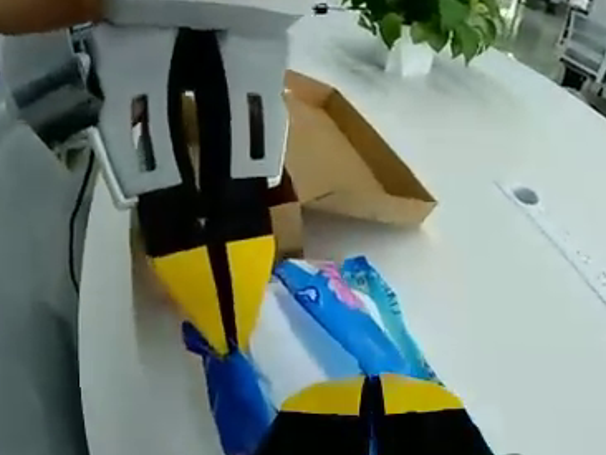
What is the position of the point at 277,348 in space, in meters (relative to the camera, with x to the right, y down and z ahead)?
(-0.013, 0.052, 0.146)

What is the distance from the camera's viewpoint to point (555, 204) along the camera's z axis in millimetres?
417

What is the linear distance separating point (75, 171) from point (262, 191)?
7.059 ft

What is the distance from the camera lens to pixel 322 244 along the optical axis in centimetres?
38.2

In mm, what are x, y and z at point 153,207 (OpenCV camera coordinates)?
(-52, -6, 112)

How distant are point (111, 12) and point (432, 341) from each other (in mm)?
327

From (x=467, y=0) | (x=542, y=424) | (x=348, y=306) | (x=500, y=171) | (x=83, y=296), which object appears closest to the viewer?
(x=348, y=306)

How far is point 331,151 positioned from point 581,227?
376 mm

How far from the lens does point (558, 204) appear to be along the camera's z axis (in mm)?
416

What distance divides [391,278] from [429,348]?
84mm

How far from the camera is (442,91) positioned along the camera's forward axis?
668mm

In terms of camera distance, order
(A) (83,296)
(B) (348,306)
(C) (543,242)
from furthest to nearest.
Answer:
(C) (543,242) → (A) (83,296) → (B) (348,306)

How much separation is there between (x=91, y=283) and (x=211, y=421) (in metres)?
0.214

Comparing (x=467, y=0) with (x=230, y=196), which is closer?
(x=230, y=196)

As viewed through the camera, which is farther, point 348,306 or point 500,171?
point 500,171

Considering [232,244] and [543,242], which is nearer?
[232,244]

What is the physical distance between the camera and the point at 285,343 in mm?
148

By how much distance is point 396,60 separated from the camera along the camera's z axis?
2.292ft

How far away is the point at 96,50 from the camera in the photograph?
91 mm

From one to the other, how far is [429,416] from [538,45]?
537.1cm

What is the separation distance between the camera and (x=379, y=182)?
1.406 ft

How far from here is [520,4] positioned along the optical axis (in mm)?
4067

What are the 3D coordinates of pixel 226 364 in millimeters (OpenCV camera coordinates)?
(-32, 54, 130)
